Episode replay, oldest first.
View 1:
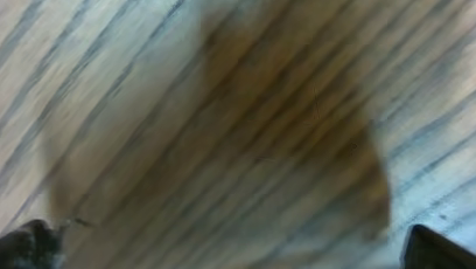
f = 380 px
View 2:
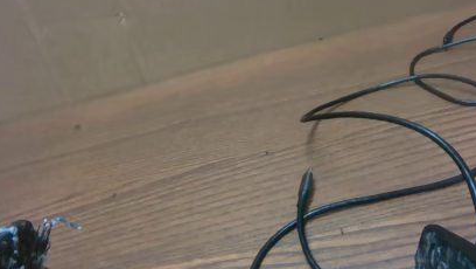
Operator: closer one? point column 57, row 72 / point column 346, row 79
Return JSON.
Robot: {"value": "point column 346, row 79"}
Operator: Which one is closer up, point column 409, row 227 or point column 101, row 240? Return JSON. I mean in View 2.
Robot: {"value": "point column 409, row 227"}
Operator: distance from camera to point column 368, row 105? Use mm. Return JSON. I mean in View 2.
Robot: {"value_mm": 425}
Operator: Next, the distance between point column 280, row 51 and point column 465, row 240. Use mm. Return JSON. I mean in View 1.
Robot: {"value_mm": 75}
